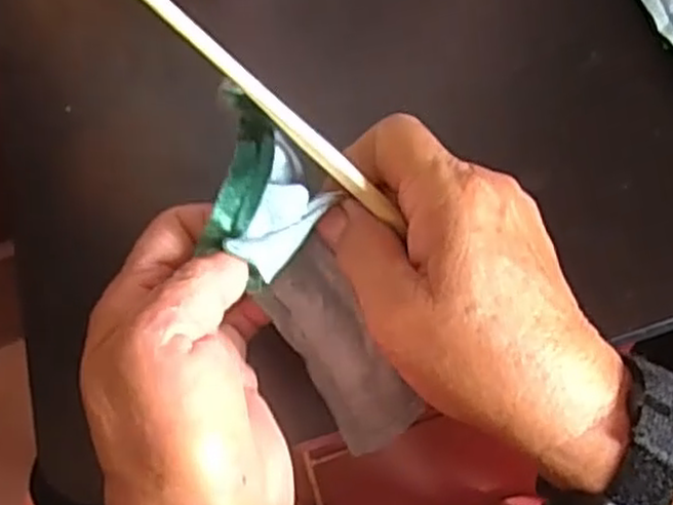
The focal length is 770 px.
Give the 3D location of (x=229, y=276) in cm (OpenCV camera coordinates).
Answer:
(-3.5, 0.8, 25.7)

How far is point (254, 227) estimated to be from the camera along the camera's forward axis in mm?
260

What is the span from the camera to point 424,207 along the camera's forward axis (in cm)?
25.8

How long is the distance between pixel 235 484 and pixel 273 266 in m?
0.076

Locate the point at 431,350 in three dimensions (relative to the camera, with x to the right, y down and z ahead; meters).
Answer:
(0.031, 0.032, 0.249)

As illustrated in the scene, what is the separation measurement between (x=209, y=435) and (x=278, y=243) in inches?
2.83

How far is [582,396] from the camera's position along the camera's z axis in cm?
24.5

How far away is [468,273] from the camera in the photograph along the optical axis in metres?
0.245

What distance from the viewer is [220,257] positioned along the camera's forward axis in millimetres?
256

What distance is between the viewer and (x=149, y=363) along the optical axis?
8.84 inches

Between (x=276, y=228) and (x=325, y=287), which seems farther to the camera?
(x=325, y=287)

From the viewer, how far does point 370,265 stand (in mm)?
267

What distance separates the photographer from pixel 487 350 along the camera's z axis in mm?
243

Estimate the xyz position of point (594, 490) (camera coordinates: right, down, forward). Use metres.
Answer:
(0.082, 0.076, 0.245)

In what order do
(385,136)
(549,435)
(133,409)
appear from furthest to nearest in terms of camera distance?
(385,136) → (549,435) → (133,409)

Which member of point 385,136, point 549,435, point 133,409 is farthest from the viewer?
point 385,136

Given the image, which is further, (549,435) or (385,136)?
(385,136)

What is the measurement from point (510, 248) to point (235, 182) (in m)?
0.092

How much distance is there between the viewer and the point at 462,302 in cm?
24.5

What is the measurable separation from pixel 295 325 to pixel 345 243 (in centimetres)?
4.5

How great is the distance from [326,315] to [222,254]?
59 millimetres
